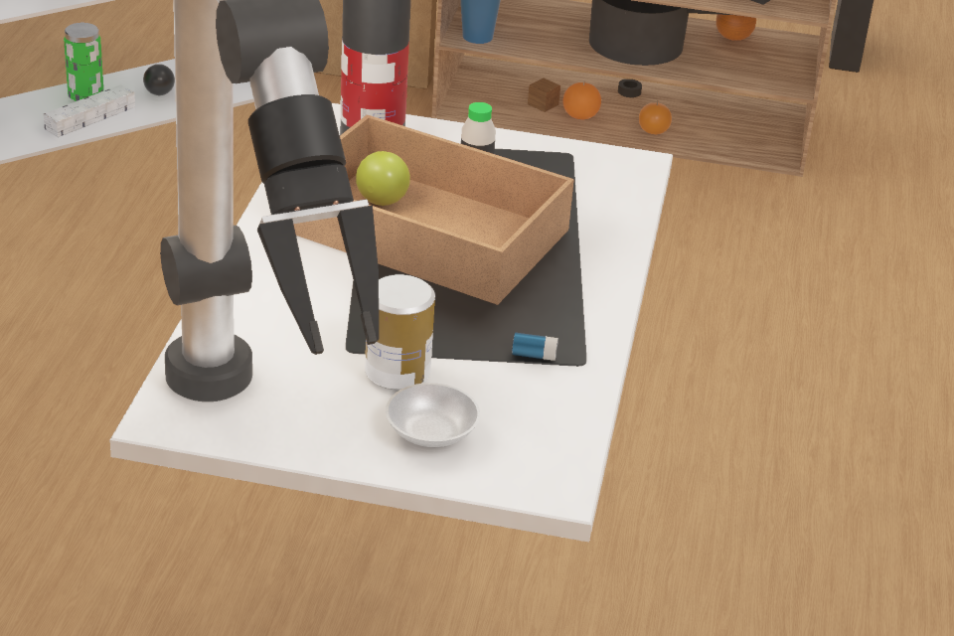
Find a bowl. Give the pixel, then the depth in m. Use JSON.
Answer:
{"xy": [432, 414], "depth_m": 1.991}

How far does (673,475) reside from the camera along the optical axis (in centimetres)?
288.4

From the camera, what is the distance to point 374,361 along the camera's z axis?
2012mm

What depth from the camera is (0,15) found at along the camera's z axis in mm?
3391

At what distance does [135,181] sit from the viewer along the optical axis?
138.37 inches

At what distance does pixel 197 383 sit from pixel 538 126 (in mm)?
1914

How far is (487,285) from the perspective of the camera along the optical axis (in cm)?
216.9

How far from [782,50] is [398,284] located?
77.85 inches

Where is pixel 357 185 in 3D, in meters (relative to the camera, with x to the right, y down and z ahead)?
(-0.153, -0.169, 2.324)

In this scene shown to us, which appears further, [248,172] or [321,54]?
[248,172]

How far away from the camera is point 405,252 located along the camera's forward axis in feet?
7.23

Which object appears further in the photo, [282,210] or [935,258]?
[935,258]

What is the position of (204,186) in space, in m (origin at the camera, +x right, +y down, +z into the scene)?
(-0.277, -0.134, 1.849)

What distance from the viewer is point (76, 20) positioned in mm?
4063

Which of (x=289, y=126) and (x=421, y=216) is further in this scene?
(x=421, y=216)

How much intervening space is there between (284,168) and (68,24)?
2.66 metres

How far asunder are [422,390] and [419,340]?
0.06 metres

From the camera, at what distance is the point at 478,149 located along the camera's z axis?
2.33 meters
